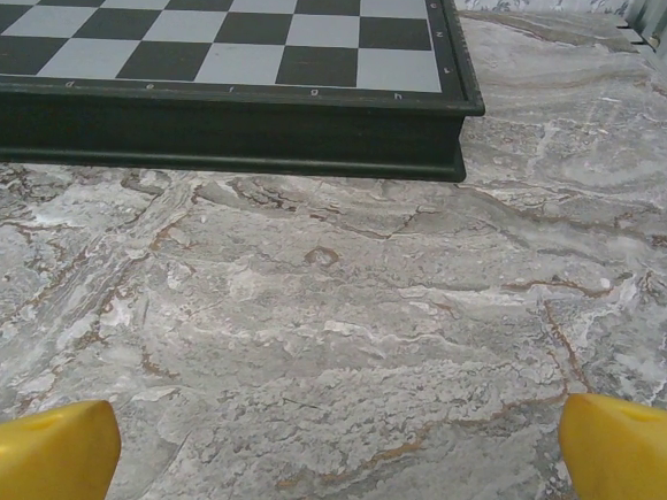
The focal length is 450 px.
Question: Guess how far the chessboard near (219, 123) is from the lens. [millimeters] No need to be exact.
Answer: 220 mm

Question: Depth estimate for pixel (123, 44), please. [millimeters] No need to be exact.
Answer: 242 mm

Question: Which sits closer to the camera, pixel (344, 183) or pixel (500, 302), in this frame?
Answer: pixel (500, 302)

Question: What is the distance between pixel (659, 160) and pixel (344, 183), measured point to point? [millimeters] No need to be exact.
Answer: 179 mm

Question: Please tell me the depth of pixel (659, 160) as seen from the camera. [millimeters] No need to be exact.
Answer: 249 mm

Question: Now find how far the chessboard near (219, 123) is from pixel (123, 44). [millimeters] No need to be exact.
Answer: 79 mm

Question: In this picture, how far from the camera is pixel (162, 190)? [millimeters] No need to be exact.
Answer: 227 mm

